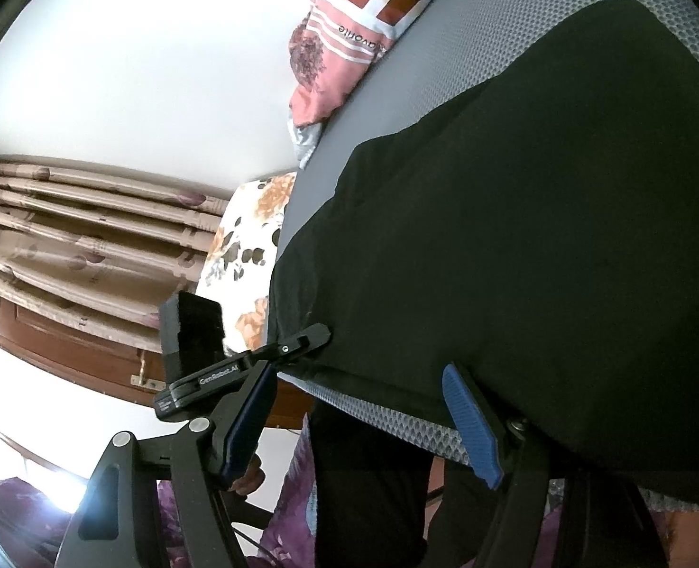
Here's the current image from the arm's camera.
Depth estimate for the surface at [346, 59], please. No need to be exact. 36 centimetres
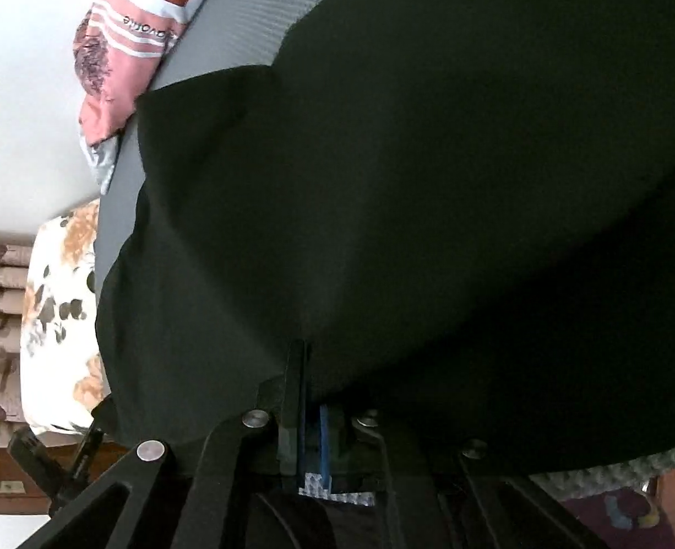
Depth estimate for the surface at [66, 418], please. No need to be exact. 54 centimetres
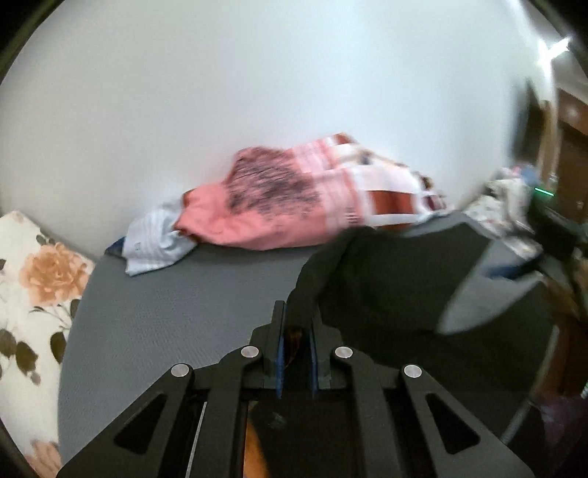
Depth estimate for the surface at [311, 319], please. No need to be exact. 10 centimetres
